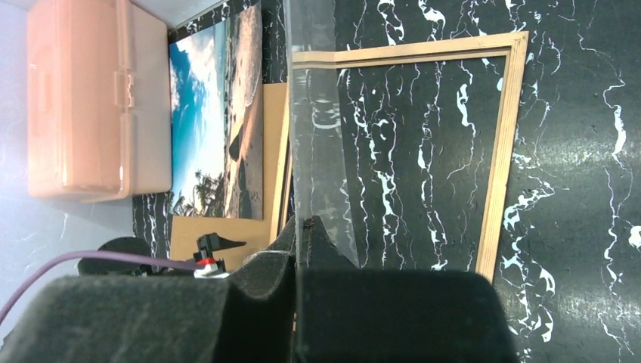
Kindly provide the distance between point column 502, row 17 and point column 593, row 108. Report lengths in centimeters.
14.4
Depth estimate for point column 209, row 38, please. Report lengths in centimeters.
67.7
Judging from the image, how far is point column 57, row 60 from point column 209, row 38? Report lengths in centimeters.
27.6
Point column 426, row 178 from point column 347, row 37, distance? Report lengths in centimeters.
24.9
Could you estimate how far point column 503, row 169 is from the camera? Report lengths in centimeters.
37.4
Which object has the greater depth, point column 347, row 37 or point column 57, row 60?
point column 57, row 60
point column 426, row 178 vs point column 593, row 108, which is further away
point column 426, row 178
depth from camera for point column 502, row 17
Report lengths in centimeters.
38.0
